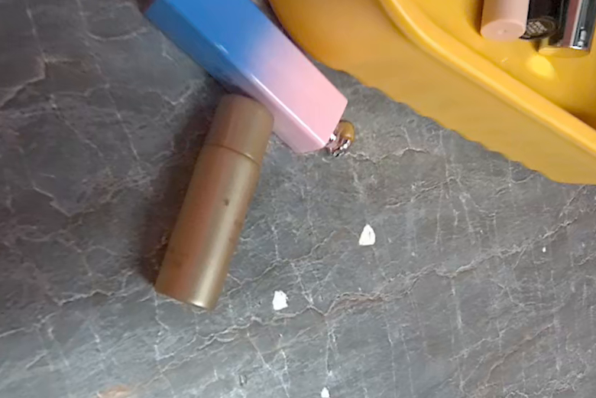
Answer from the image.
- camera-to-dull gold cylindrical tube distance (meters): 0.162
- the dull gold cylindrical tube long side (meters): 0.064
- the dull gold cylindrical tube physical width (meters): 0.020
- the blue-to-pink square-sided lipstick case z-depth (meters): 0.161
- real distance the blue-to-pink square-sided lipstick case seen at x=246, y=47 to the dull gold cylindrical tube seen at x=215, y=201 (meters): 0.046
